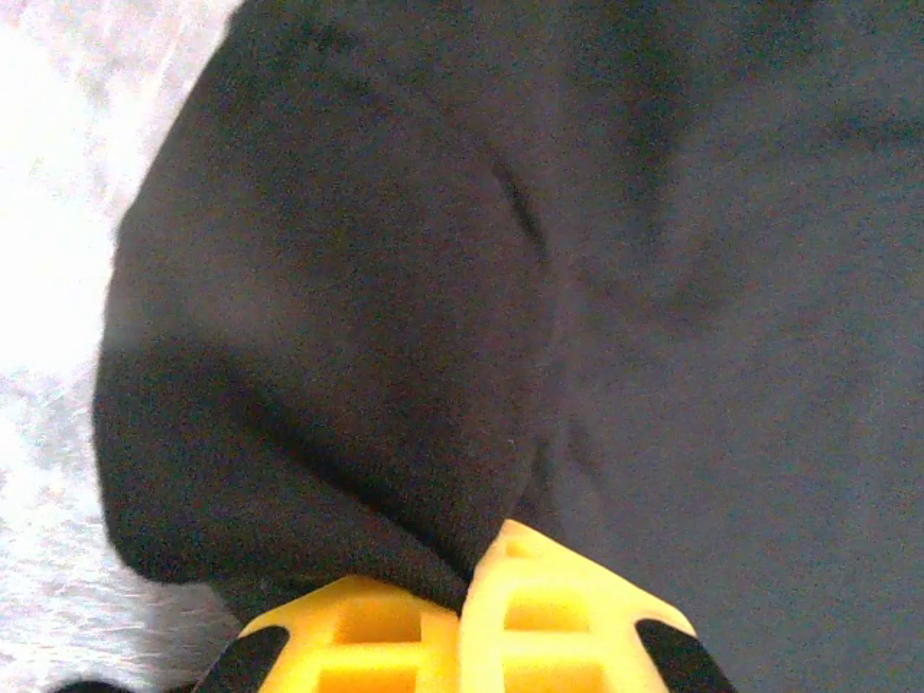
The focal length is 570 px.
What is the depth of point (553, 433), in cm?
18.3
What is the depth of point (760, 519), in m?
0.21
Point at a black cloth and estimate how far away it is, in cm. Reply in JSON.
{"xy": [559, 266], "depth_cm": 17.3}
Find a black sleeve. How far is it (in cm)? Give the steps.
Location: (325, 309)
Edge pixels: (110, 287), (543, 336)
Size in the image = √((543 - 110)² + (336 - 287)²) = 436 px
True size ≈ 11.6 cm
Depth = focal length · true size / size in the image = 570 · 11.6 / 436 = 15.2 cm
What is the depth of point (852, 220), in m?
0.20
